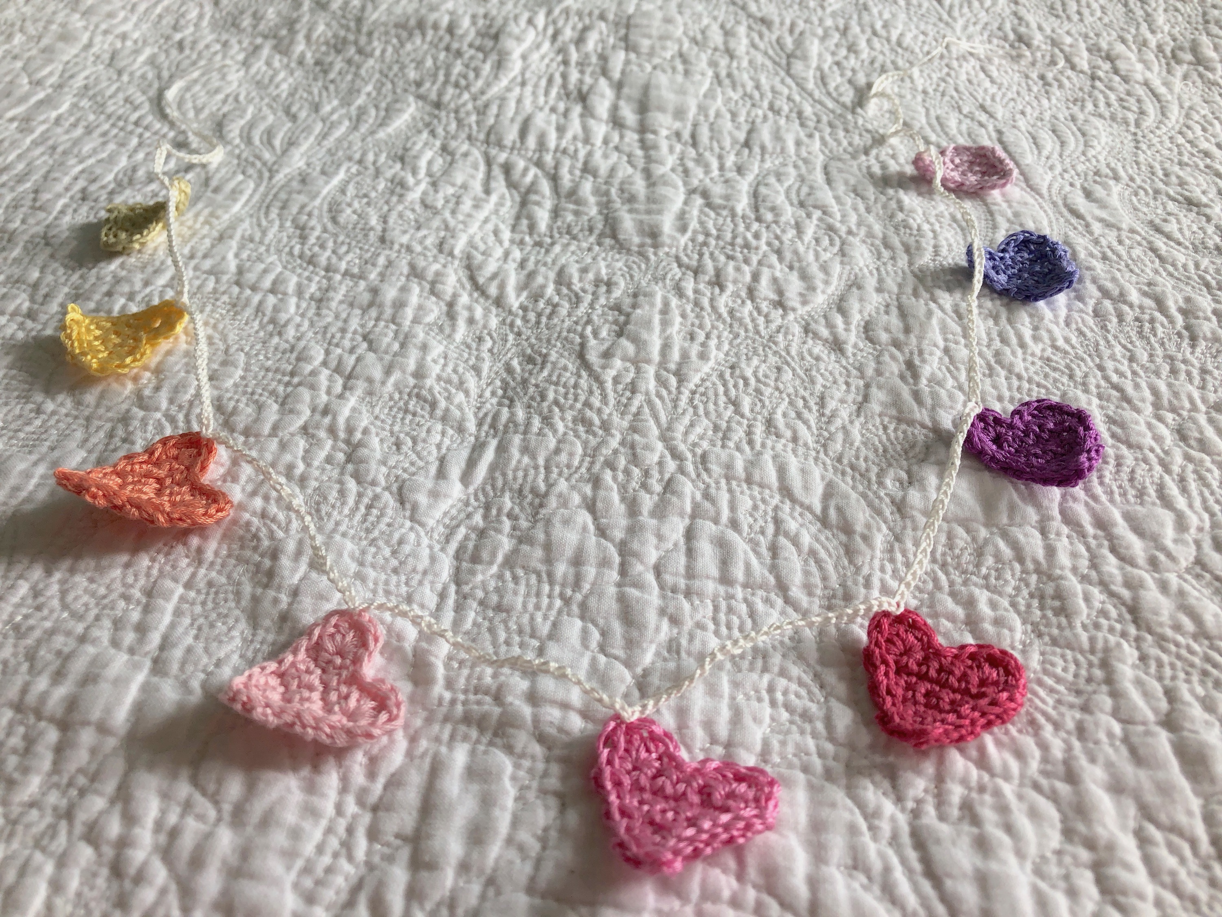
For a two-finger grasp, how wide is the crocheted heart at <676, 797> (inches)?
1.3in

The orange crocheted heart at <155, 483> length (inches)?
1.5in

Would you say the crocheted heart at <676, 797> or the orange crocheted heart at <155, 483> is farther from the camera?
the orange crocheted heart

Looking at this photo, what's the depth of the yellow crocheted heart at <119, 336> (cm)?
29.6cm

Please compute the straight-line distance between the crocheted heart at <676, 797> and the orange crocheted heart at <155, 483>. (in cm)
13.5cm

